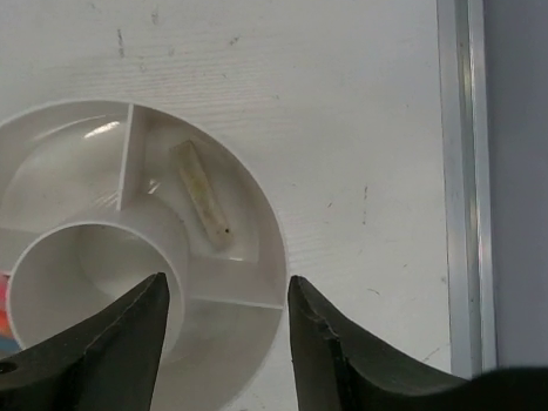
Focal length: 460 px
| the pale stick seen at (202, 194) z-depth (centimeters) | 26.3 |
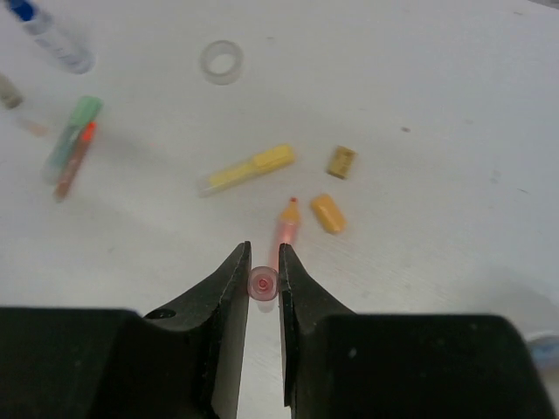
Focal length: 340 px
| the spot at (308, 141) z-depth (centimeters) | 40.8 |
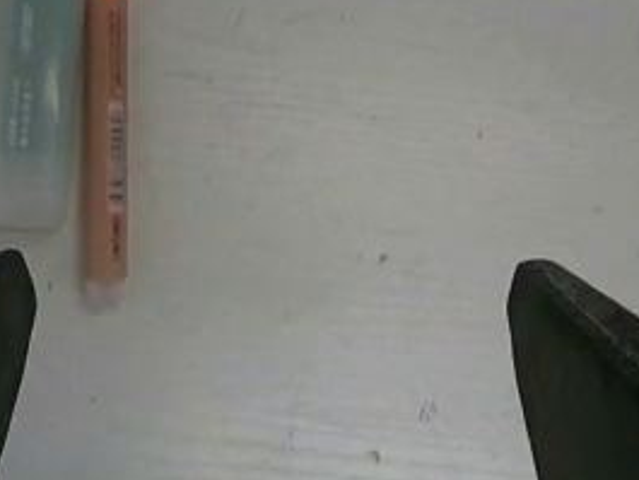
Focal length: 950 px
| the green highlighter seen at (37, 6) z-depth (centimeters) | 24.0 |
